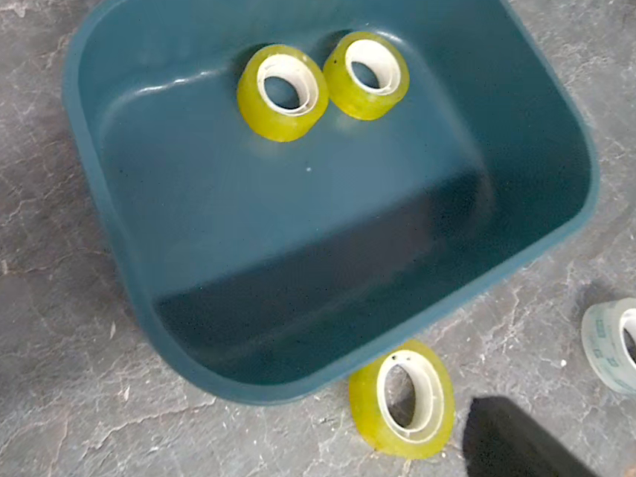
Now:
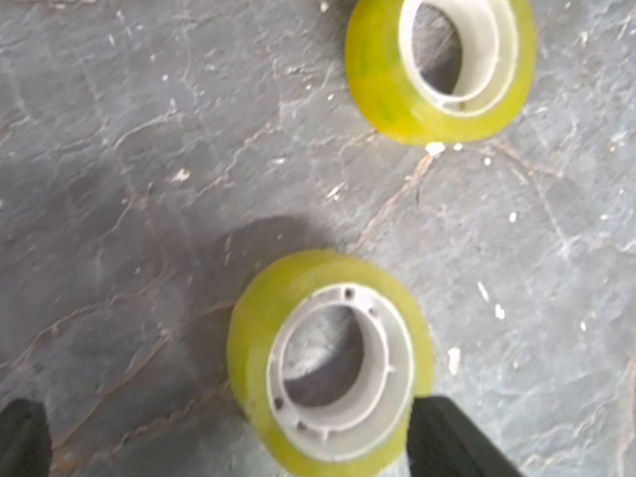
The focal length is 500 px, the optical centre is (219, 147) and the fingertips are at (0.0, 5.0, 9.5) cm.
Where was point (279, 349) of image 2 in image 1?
out of view
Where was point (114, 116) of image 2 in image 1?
[231, 473]
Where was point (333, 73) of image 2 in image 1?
[345, 417]
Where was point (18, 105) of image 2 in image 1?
out of view
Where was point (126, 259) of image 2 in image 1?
out of view
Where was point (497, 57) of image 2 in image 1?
[433, 396]
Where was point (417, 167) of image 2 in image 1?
[403, 468]
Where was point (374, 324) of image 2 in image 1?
out of view
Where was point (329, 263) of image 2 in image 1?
out of view
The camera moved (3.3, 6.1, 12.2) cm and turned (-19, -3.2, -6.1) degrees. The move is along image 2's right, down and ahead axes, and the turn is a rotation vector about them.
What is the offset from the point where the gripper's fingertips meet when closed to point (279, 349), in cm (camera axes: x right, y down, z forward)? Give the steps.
In image 1: out of view, so can't triangulate
Depth ≈ 11.1 cm
Right of the camera ≈ 1.3 cm
Down from the camera ≈ 4.2 cm
Offset = (right, down, depth) − fingertips = (1.3, 4.2, 11.1) − (0.0, 5.0, 9.5) = (1.3, -0.8, 1.6) cm
Would closing now pinch that exact spot? no
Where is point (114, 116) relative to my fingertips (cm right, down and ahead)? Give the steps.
In image 1: (231, 473)
Lens distortion: small, but non-square pixels can throw off triangulation
Depth ≈ 11.9 cm
Right of the camera = (x − centre x) × depth / focal length = (114 − 219) × 11.9 / 500 = -2.5 cm
Down from the camera = (y − centre y) × depth / focal length = (116 − 147) × 11.9 / 500 = -0.7 cm
Offset = (right, down, depth) − fingertips = (-2.5, -0.7, 11.9) − (0.0, 5.0, 9.5) = (-2.5, -5.7, 2.4) cm
Would closing now pinch that exact spot? no
